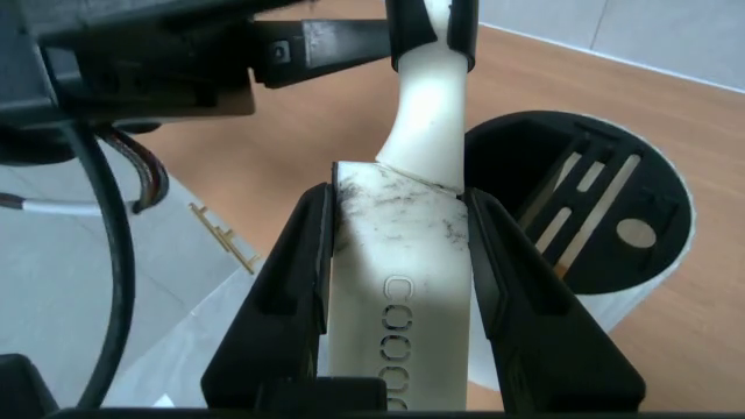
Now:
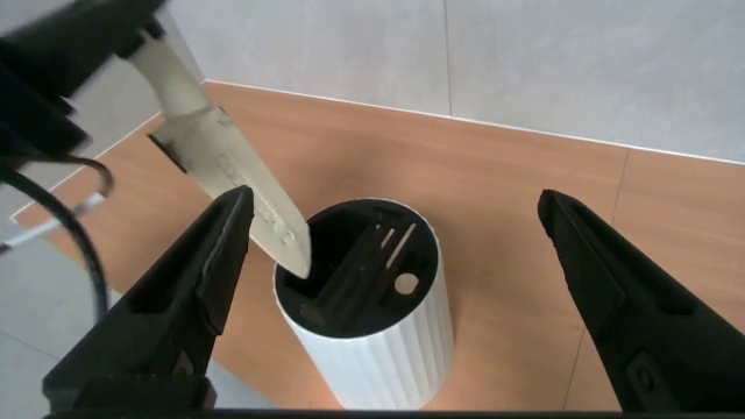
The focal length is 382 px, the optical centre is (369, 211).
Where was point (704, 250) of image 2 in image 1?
out of view
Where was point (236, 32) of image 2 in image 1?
out of view
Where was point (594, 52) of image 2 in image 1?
out of view
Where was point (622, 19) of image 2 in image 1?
out of view
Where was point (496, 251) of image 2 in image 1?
hidden
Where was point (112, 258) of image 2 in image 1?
[181, 153]
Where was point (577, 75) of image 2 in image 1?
out of view
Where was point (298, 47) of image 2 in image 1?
out of view
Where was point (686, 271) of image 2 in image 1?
out of view
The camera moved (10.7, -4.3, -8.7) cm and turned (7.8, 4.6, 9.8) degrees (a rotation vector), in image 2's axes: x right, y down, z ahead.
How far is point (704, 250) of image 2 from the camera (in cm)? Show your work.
Match in image 1: out of view, so can't triangulate
Depth by eye ≈ 50.3 cm
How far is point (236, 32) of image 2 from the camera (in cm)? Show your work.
Match in image 1: out of view, so can't triangulate
Depth by eye ≈ 93.5 cm
